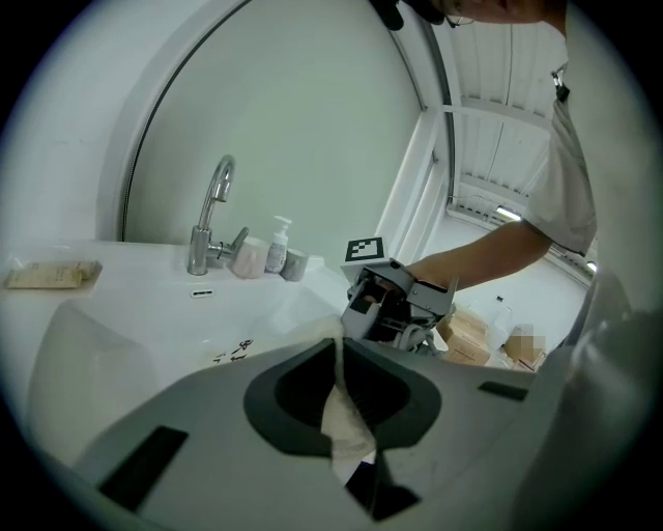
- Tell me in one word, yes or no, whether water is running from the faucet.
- No
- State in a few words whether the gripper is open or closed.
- Closed on a whitish item
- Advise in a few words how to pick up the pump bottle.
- Grip its body, keeping it upright
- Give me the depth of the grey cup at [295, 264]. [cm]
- approx. 48.3 cm
